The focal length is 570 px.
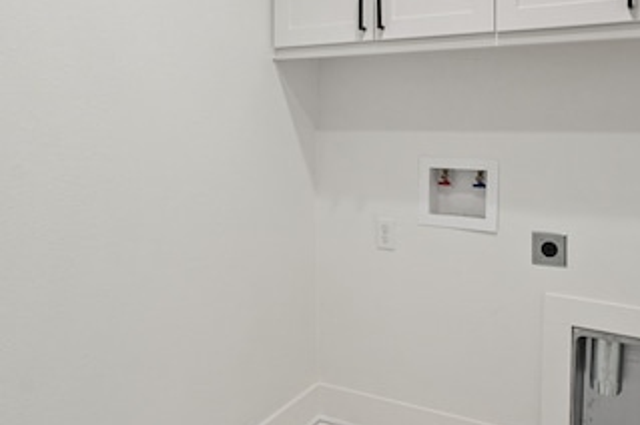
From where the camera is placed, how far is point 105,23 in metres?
1.47

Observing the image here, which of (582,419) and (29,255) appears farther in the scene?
(582,419)

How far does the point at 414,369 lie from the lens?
2282 mm

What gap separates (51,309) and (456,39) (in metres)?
1.37

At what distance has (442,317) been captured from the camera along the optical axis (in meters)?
2.20

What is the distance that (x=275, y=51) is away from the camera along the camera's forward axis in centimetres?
208

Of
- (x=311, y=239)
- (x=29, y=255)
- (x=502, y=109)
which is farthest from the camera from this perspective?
(x=311, y=239)

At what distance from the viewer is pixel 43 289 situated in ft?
4.63

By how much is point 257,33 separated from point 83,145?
0.82 metres

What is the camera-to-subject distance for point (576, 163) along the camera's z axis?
6.19 feet

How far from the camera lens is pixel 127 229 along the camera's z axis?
1599mm

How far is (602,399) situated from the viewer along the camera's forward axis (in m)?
2.01

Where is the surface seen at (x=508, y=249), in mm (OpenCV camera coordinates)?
(691, 129, 2045)

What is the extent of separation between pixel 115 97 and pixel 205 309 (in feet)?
2.44

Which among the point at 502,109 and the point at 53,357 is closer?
the point at 53,357

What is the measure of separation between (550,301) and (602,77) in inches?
31.1

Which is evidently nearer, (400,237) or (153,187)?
(153,187)

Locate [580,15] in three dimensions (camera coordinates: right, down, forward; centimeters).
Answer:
(75, -57, 153)

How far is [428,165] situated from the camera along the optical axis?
2160mm

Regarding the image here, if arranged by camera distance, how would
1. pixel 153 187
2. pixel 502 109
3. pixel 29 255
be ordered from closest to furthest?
pixel 29 255, pixel 153 187, pixel 502 109

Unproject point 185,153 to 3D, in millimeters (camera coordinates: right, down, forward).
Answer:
(-408, -188, 1751)

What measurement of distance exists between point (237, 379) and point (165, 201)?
723mm

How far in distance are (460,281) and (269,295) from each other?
2.37ft
